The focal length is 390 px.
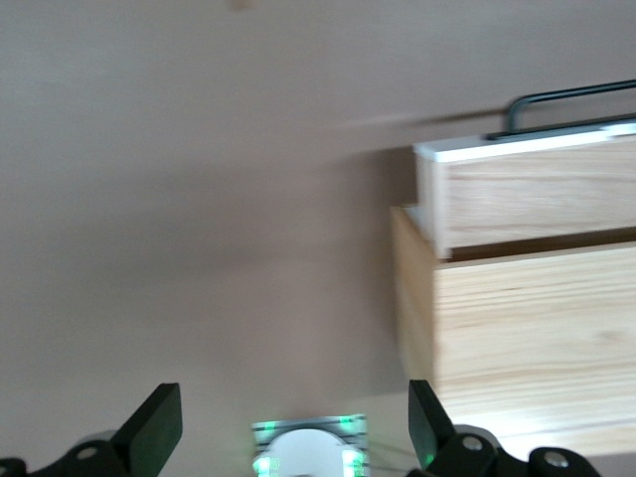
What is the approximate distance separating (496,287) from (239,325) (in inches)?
15.17

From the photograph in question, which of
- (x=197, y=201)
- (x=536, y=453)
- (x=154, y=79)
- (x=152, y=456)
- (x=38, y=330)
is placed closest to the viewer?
(x=536, y=453)

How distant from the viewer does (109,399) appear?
642 millimetres

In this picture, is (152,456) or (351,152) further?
(351,152)

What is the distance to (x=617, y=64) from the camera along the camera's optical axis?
1.517ft

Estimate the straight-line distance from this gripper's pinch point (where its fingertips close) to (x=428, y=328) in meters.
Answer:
0.250

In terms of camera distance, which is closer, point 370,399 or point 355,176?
point 355,176

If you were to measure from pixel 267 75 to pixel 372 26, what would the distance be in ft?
0.437

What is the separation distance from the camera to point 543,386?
1.260 feet

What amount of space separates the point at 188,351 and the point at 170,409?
0.505 meters

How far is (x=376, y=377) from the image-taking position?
634 millimetres

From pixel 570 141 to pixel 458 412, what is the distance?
0.280 m

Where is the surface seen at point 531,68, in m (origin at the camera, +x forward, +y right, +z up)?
(0.462, 0.254, 0.212)

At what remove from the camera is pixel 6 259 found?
54.4cm

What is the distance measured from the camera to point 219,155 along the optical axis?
49.4 centimetres

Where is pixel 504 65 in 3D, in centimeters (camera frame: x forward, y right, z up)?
(46.0, 22.1, 21.4)

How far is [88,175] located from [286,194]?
26.0 centimetres

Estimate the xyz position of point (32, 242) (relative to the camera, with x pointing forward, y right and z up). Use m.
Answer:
(0.535, -0.405, 0.000)

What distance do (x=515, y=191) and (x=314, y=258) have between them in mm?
284

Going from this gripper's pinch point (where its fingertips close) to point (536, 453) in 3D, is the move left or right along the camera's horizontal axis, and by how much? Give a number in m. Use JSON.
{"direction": "right", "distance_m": 0.066}

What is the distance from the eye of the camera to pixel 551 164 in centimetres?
33.8

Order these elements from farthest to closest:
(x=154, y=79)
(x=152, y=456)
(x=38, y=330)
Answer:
1. (x=38, y=330)
2. (x=154, y=79)
3. (x=152, y=456)

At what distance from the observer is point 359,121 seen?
0.482m

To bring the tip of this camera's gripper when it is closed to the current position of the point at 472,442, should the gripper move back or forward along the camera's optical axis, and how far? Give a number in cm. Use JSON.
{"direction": "back", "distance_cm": 6.1}

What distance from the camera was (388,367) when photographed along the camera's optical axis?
24.68 inches

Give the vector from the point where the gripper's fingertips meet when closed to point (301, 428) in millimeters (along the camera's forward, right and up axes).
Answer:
(510, -24, -265)
